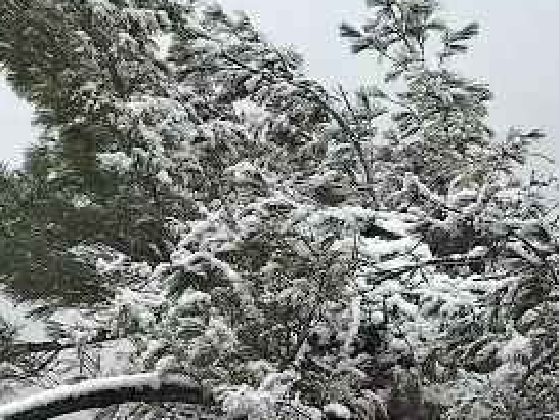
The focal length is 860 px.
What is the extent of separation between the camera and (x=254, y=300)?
306 cm

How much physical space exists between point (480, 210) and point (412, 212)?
658 mm

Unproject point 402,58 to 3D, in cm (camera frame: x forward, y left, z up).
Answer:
(481, -69, 84)

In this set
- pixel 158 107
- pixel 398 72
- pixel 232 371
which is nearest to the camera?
pixel 232 371

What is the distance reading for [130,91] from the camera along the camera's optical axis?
417 cm

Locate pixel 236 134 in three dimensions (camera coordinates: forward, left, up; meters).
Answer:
(4.23, 0.21, 0.37)

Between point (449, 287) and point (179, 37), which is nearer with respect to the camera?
point (449, 287)

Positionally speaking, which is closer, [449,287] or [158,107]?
[449,287]

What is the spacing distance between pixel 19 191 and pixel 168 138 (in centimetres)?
72

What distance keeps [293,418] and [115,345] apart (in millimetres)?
860

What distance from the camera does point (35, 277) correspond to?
392cm

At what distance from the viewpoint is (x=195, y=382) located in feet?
9.62

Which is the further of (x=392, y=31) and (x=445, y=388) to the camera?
(x=392, y=31)

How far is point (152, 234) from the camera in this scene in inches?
156

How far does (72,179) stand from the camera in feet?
13.2

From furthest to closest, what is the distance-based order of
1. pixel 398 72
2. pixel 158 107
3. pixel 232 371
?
pixel 398 72, pixel 158 107, pixel 232 371

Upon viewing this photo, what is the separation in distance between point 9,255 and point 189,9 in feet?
4.91

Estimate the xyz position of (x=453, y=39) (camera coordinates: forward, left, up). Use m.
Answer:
(4.74, -0.96, 0.93)

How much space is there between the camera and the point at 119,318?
2.98 m

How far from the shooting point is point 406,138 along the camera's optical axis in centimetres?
452

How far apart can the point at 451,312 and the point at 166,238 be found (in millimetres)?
1551

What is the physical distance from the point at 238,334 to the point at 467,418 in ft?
2.78

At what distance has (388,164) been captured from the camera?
4.52m
